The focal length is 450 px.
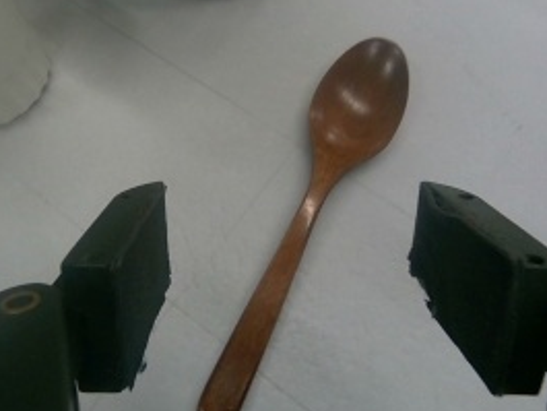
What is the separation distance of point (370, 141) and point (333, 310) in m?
0.08

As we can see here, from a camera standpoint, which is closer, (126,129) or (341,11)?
(126,129)

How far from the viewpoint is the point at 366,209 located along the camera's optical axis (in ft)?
0.68

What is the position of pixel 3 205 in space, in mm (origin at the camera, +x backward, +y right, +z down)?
(-201, -126, 0)

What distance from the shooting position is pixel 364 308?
0.19 meters

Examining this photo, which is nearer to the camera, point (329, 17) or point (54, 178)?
point (54, 178)

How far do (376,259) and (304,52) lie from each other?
11.1cm

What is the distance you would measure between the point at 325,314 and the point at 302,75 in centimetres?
11.8

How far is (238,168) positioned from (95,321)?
0.15m

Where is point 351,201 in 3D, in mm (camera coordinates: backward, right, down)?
(-208, 36, -2)

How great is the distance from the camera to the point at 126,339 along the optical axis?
7.2 cm

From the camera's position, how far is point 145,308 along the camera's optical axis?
0.08m

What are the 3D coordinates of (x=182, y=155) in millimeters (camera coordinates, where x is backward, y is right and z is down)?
(-212, -43, -24)

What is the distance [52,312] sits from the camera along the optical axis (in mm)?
63

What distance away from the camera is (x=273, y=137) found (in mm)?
216

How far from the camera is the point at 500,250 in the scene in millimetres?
74

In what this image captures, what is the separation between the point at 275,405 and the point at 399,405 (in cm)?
4.9

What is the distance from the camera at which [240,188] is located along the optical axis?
0.682 feet

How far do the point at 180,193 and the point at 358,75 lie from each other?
99mm

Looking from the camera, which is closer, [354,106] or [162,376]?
[162,376]

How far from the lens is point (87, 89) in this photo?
8.69 inches

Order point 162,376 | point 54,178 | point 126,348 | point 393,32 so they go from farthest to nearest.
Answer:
point 393,32 > point 54,178 > point 162,376 > point 126,348

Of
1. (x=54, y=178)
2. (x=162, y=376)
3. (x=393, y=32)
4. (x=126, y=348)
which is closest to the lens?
(x=126, y=348)
